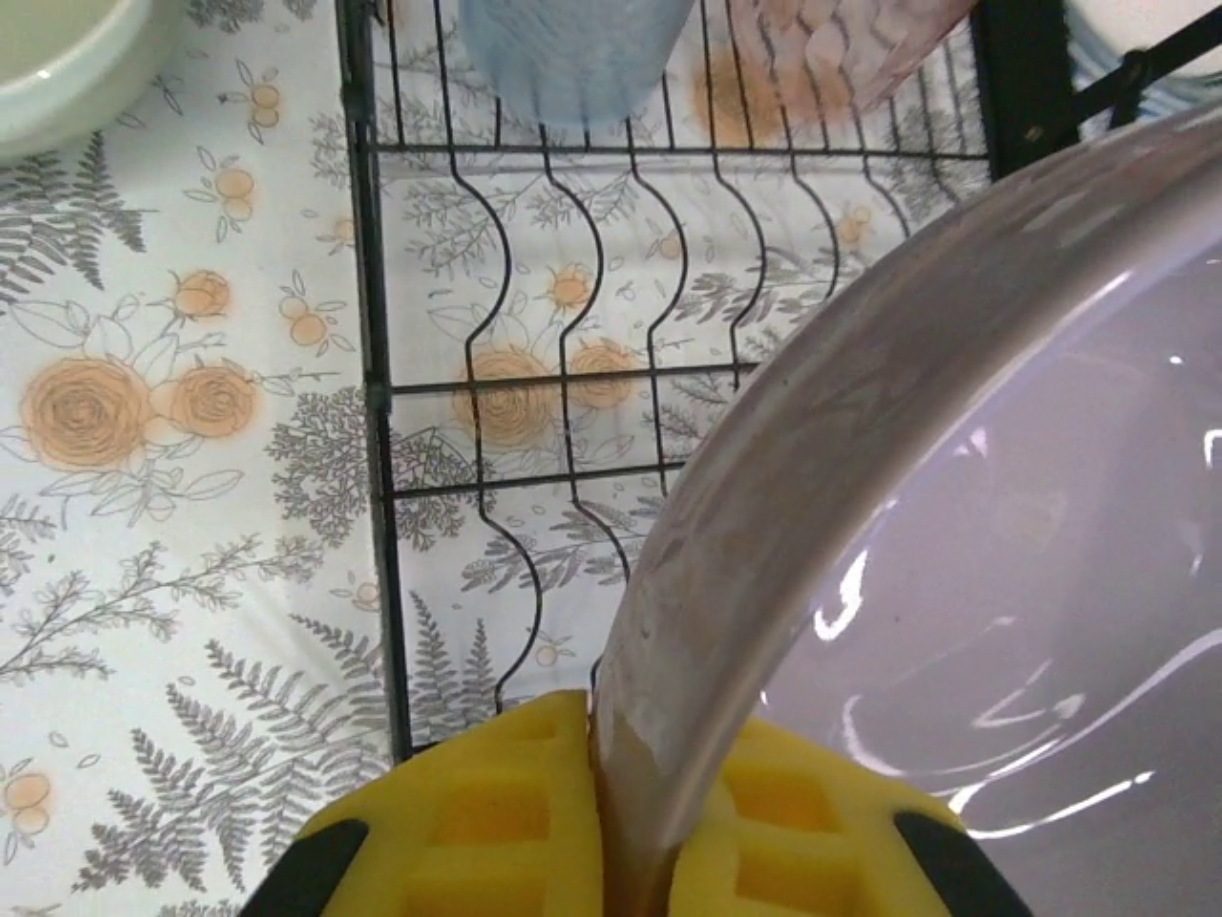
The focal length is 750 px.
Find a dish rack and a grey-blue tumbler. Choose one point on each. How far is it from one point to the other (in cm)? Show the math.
Dish rack: pixel (443, 134), depth: about 30.0 cm
Grey-blue tumbler: pixel (566, 62), depth: about 24.8 cm
Gap in the image plane: about 5.3 cm
Depth gap = 30.0 - 24.8 = 5.2 cm
Total distance = sqrt(gap in the image plane^2 + depth gap^2) = sqrt(5.3^2 + 5.2^2) = 7.4 cm
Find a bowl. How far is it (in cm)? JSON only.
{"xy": [79, 58], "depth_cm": 21.0}
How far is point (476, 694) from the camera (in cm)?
28.8
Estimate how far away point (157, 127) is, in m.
0.27
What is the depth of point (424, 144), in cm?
29.7
